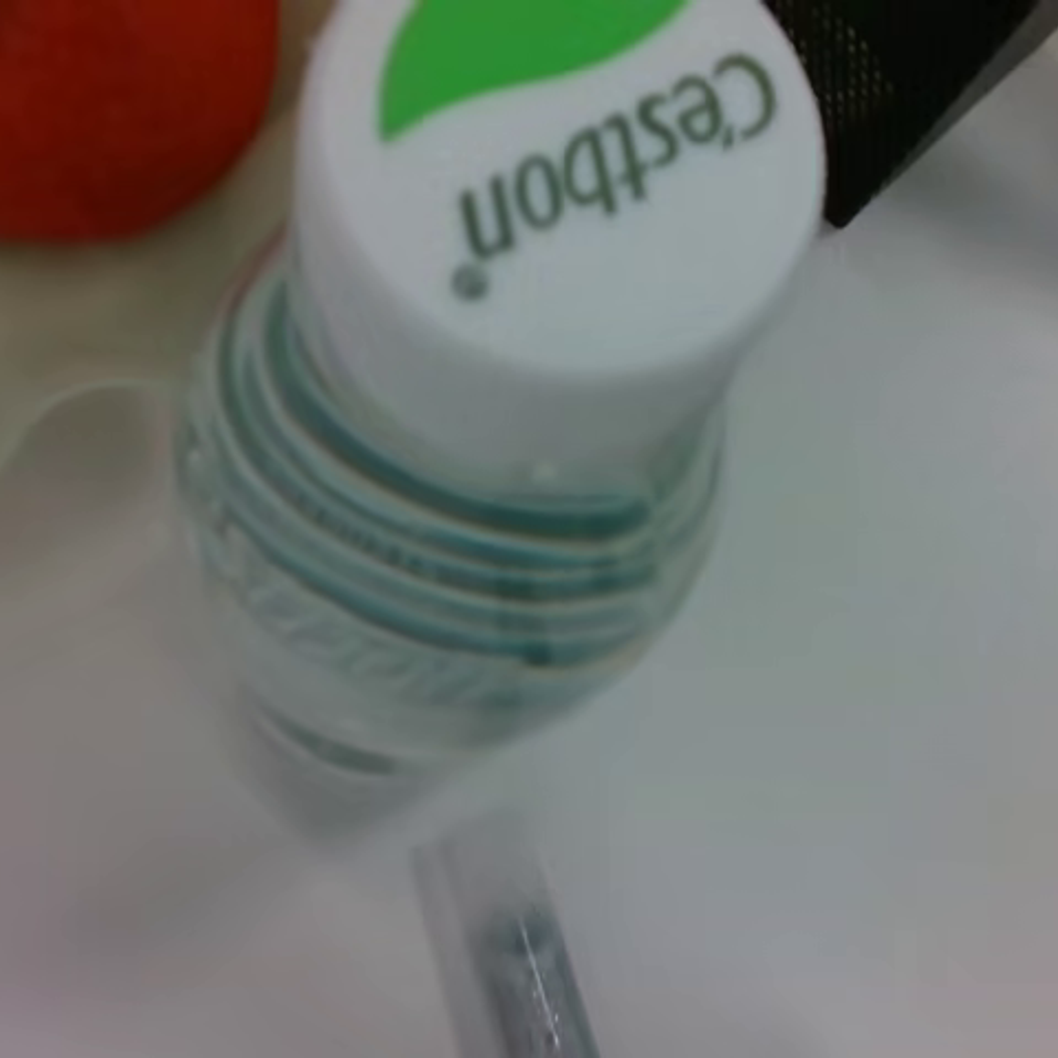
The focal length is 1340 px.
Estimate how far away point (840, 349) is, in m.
0.285
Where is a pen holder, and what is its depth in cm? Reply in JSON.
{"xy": [895, 91], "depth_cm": 24.9}
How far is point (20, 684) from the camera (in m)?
0.241
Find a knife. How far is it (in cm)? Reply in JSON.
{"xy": [510, 959], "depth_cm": 24.3}
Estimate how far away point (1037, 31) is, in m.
0.257
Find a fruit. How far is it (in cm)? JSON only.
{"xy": [60, 100], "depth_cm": 21.6}
